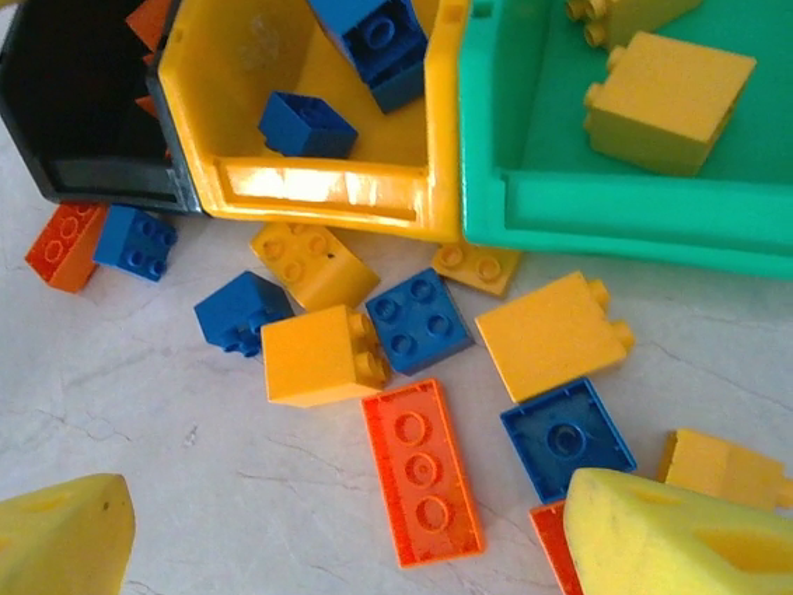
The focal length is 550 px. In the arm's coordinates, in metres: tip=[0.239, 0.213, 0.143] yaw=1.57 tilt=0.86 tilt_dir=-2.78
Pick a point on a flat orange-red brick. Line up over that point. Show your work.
Flat orange-red brick: at (423, 471)
Going straight down, the gripper lands at: (481, 487)
Error right in the picture ≈ -0.020 m
Error up in the picture ≈ 0.006 m
Picture right, in the arm's axes = (cos(yaw), sin(yaw)) = (cos(1.57), sin(1.57)) = (0.001, 1.000)
Picture up, in the arm's axes = (-sin(yaw), cos(yaw)) = (-1.000, 0.001)
Move = error right * picture right + error up * picture up = -0.020 * (0.001, 1.000) + 0.006 * (-1.000, 0.001) = (-0.006, -0.020) m
New position = tip + move = (0.239, 0.213) + (-0.006, -0.020) = (0.233, 0.193) m
Distance to move = sqrt((-0.006)^2 + (-0.020)^2) = 0.021 m
Lined up before the move (within 0.02 m)? 0.021 >= 0.02, so no
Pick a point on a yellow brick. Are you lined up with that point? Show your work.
Yellow brick: at (317, 354)
Going straight down, the gripper lands at: (481, 487)
Error right in the picture ≈ -0.053 m
Error up in the picture ≈ 0.049 m
Picture right, in the arm's axes = (cos(yaw), sin(yaw)) = (cos(1.57), sin(1.57)) = (0.001, 1.000)
Picture up, in the arm's axes = (-sin(yaw), cos(yaw)) = (-1.000, 0.001)
Move = error right * picture right + error up * picture up = -0.053 * (0.001, 1.000) + 0.049 * (-1.000, 0.001) = (-0.049, -0.053) m
New position = tip + move = (0.239, 0.213) + (-0.049, -0.053) = (0.190, 0.160) m
Distance to move = sqrt((-0.049)^2 + (-0.053)^2) = 0.072 m
Lined up (within 0.02 m)? 0.072 >= 0.02, so no
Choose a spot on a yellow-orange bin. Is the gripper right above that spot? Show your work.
Yellow-orange bin: at (317, 179)
Going straight down, the gripper lands at: (481, 487)
Error right in the picture ≈ -0.046 m
Error up in the picture ≈ 0.116 m
Picture right, in the arm's axes = (cos(yaw), sin(yaw)) = (cos(1.57), sin(1.57)) = (0.001, 1.000)
Picture up, in the arm's axes = (-sin(yaw), cos(yaw)) = (-1.000, 0.001)
Move = error right * picture right + error up * picture up = -0.046 * (0.001, 1.000) + 0.116 * (-1.000, 0.001) = (-0.116, -0.046) m
New position = tip + move = (0.239, 0.213) + (-0.116, -0.046) = (0.123, 0.167) m
Distance to move = sqrt((-0.116)^2 + (-0.046)^2) = 0.125 m
Lined up (within 0.02 m)? 0.125 >= 0.02, so no
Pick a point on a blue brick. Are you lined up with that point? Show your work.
Blue brick: at (418, 319)
Going straight down, the gripper lands at: (481, 487)
Error right in the picture ≈ -0.015 m
Error up in the picture ≈ 0.062 m
Picture right, in the arm's axes = (cos(yaw), sin(yaw)) = (cos(1.57), sin(1.57)) = (0.001, 1.000)
Picture up, in the arm's axes = (-sin(yaw), cos(yaw)) = (-1.000, 0.001)
Move = error right * picture right + error up * picture up = -0.015 * (0.001, 1.000) + 0.062 * (-1.000, 0.001) = (-0.062, -0.015) m
New position = tip + move = (0.239, 0.213) + (-0.062, -0.015) = (0.177, 0.198) m
Distance to move = sqrt((-0.062)^2 + (-0.015)^2) = 0.064 m
Lined up (within 0.02 m)? 0.064 >= 0.02, so no
